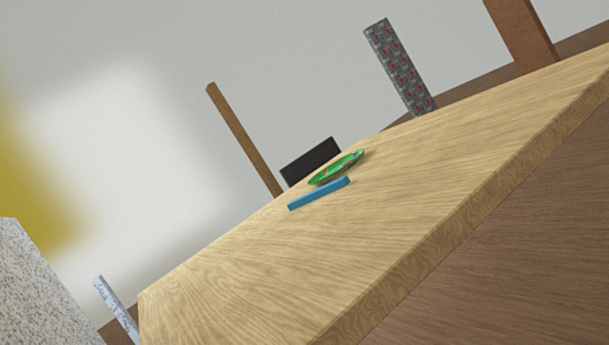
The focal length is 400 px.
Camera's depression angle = 6°
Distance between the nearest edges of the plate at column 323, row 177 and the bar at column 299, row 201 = 77 mm
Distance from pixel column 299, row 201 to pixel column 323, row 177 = 173 mm
